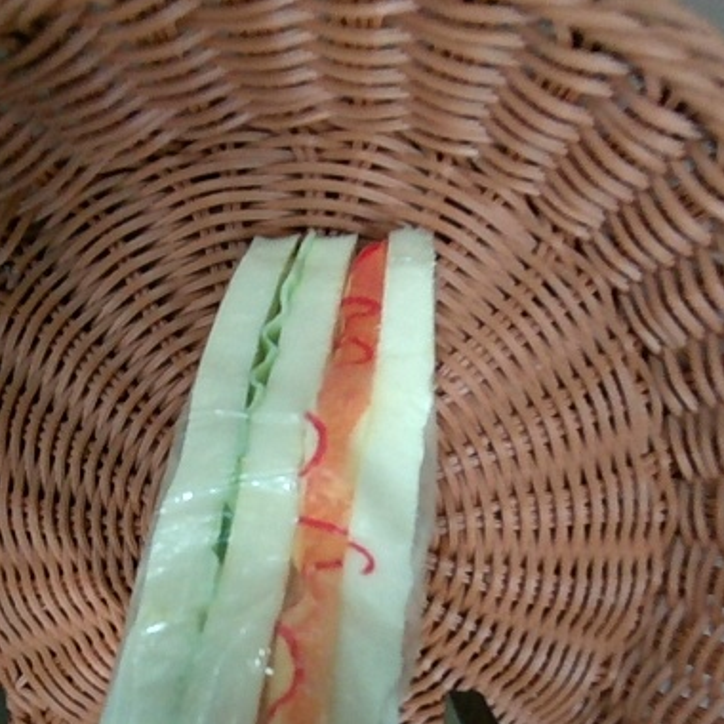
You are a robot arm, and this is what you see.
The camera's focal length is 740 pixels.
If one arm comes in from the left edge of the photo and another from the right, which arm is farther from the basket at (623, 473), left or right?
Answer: left
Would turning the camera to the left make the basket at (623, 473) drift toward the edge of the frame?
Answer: yes
